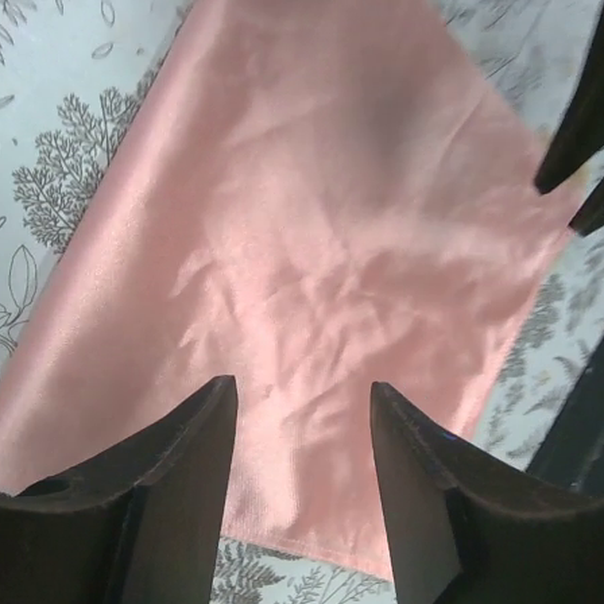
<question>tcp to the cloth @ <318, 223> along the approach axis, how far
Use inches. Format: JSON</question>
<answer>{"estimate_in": 3.9}</answer>
